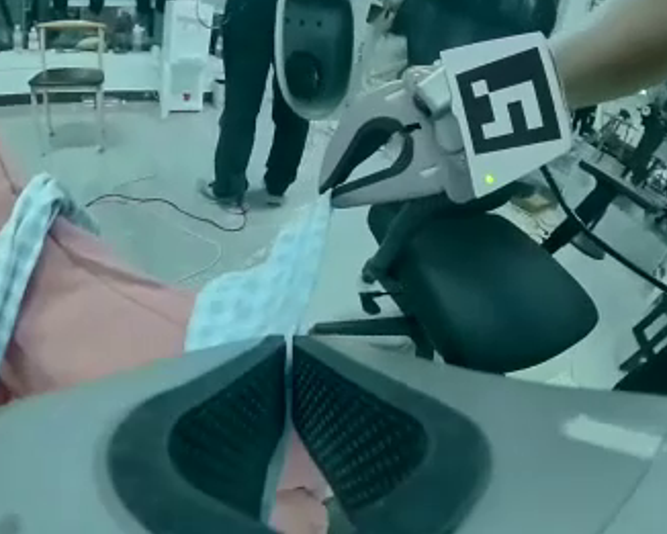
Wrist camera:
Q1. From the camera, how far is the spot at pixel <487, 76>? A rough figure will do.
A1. It's about 15 cm away.

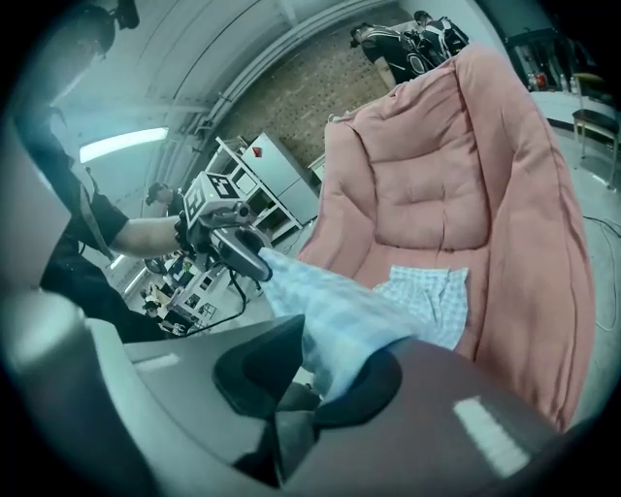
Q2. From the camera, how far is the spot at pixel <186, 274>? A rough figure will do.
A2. It's about 100 cm away.

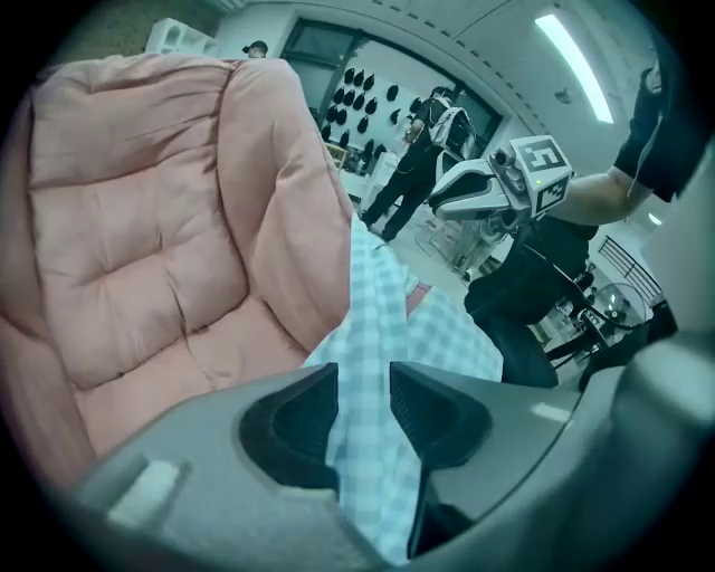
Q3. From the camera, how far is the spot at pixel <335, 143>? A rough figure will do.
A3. It's about 223 cm away.

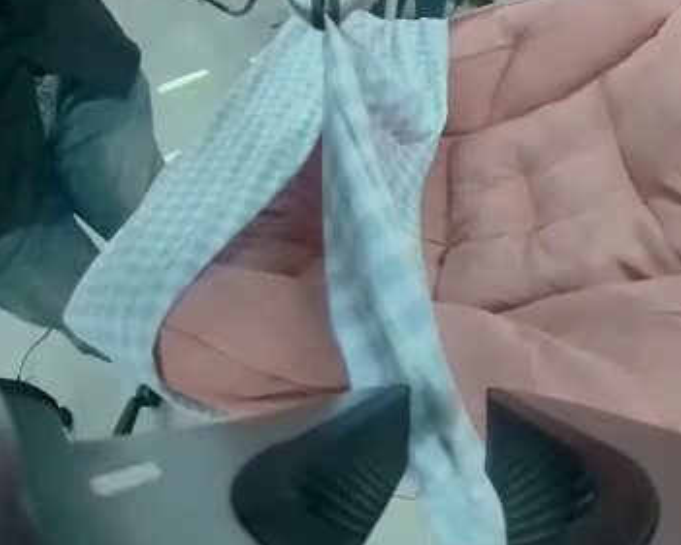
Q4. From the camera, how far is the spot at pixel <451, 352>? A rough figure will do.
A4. It's about 17 cm away.

